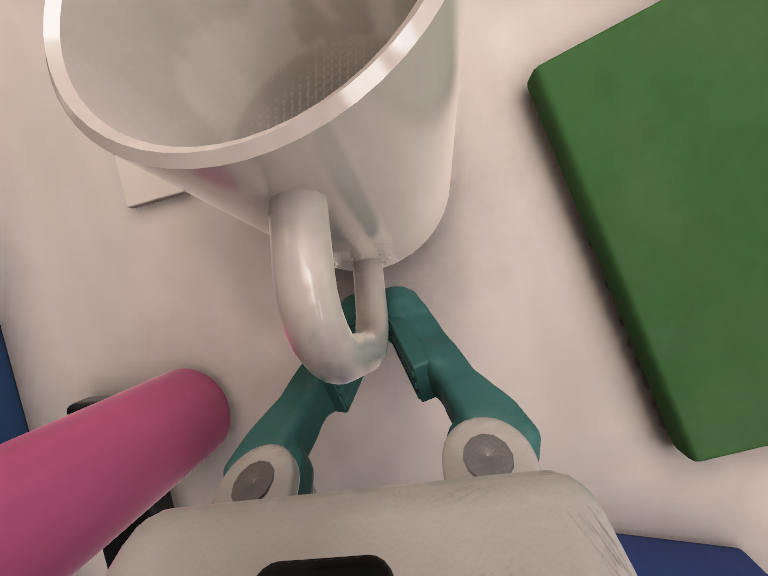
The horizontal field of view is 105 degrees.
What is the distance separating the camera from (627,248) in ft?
0.376

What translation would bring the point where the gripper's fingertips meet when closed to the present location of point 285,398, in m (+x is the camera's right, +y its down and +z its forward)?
(-0.027, 0.022, -0.037)

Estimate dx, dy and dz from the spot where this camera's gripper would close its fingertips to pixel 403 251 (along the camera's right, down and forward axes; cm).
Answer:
(0.9, -2.3, -1.0)

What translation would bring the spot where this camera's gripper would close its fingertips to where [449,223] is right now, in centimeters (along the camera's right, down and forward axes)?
(3.1, -3.9, 1.4)

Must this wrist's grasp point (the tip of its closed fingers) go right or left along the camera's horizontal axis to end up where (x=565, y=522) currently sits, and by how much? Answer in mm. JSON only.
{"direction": "right", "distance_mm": 23}

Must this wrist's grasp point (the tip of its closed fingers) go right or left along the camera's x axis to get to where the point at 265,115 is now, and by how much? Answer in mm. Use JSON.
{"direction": "left", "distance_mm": 43}

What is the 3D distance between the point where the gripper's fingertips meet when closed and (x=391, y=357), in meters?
0.037

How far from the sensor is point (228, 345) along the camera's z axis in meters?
0.164

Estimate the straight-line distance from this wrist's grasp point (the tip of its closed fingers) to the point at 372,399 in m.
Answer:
0.057

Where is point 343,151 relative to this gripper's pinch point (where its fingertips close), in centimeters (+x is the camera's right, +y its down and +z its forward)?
(-0.5, -3.1, -7.6)

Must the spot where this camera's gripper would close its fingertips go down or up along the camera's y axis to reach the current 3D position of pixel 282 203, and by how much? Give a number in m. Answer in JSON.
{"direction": "up", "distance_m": 0.024}

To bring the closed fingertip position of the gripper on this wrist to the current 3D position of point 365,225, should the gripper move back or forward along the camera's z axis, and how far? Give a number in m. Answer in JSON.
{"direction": "back", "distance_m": 0.047}

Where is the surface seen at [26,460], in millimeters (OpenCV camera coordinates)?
(-114, 55, 95)

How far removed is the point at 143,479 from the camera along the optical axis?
0.381 ft

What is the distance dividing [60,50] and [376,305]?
0.086 meters

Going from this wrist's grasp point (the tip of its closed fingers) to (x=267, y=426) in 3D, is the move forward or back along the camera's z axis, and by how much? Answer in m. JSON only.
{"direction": "back", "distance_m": 0.044}

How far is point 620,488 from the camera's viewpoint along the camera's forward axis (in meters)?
0.136

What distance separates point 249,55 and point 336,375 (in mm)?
103

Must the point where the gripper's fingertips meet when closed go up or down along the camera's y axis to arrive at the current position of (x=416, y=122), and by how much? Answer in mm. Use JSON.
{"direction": "up", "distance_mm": 39}

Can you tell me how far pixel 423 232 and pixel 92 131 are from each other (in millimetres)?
87
